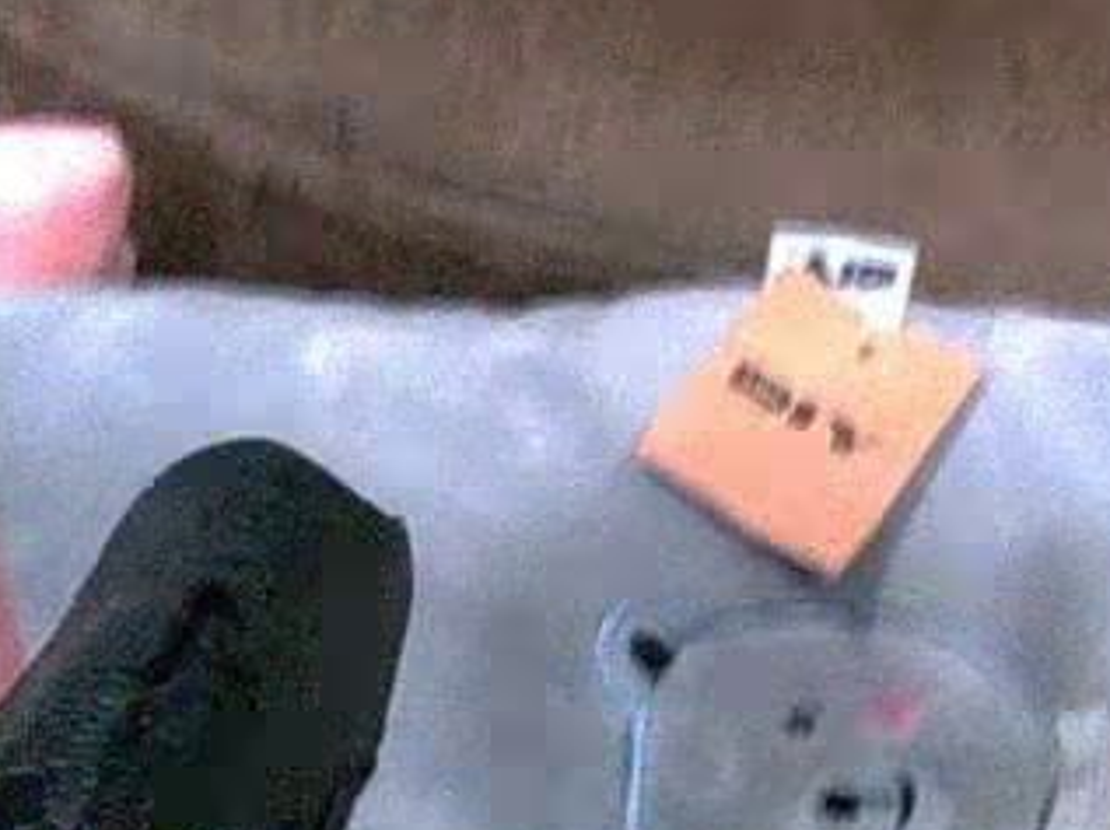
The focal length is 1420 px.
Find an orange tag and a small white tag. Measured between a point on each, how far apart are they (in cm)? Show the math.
Orange tag: at (814, 415), depth ≈ 24.3 cm
Small white tag: at (866, 271), depth ≈ 26.3 cm
Offset across the image ≈ 2.9 cm
Depth offset = 26.3 − 24.3 = 2.0 cm
Total distance = √(offset across the image² + depth offset²) = √(2.9² + 2.0²) = 3.5 cm
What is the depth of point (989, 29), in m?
0.310
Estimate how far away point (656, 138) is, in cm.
30.2
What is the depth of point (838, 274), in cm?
26.2
